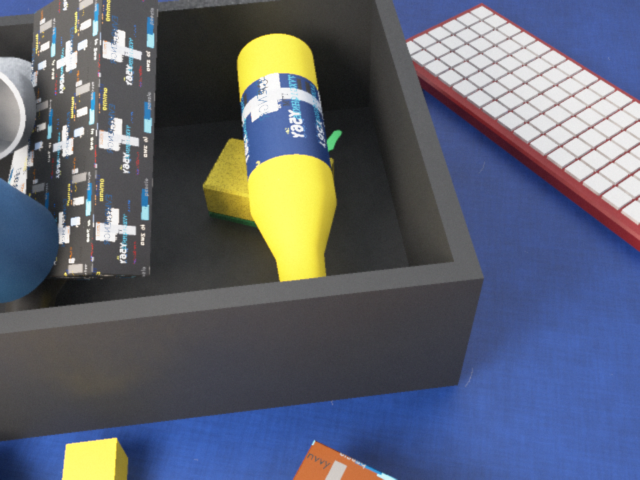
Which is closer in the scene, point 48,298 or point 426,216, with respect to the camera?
point 426,216

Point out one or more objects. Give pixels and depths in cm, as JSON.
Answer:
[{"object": "box", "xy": [95, 133], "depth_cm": 43.1}, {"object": "keyboard", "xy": [539, 110], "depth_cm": 63.6}]

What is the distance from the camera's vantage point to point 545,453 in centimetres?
45.4

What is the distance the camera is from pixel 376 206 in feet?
1.923

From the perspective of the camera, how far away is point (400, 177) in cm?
54.1

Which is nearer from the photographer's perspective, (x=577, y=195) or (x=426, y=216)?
(x=426, y=216)

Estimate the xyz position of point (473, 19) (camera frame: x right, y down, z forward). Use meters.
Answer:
(0.153, -0.220, 0.724)

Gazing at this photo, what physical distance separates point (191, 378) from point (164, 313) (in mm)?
69

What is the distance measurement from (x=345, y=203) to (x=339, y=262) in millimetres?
61

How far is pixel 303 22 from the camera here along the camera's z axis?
1.931ft

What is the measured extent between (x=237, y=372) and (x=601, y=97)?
0.419 m

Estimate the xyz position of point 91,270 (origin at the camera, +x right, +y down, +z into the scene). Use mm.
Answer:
(-133, 18, 422)

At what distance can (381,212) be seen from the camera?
58.2 cm

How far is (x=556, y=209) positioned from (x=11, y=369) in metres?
0.415

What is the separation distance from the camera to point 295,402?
0.477 m

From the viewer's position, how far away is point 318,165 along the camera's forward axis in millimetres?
494

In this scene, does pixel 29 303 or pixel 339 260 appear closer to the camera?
pixel 29 303

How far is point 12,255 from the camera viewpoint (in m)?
0.413
